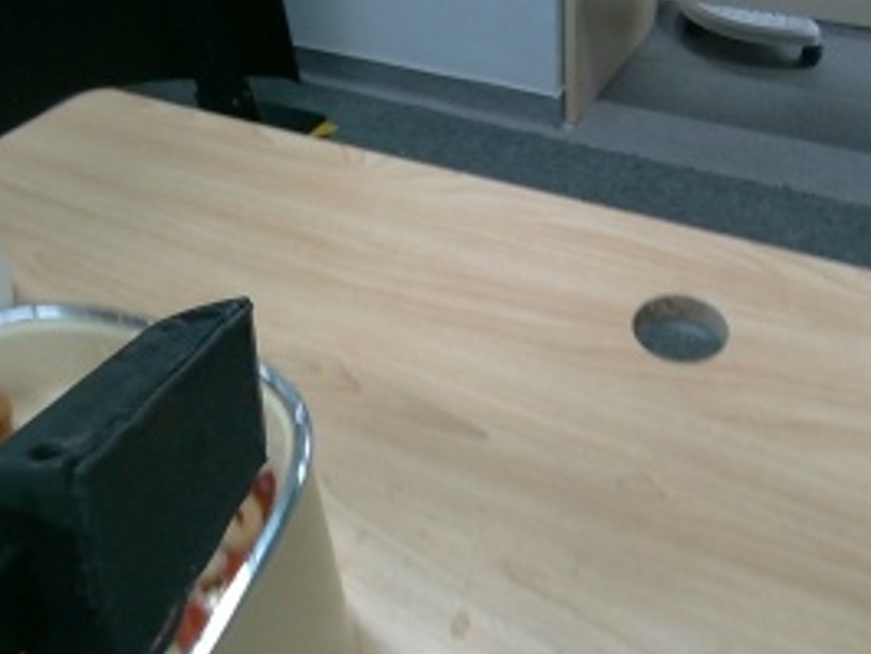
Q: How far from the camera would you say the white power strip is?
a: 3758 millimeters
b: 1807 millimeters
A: b
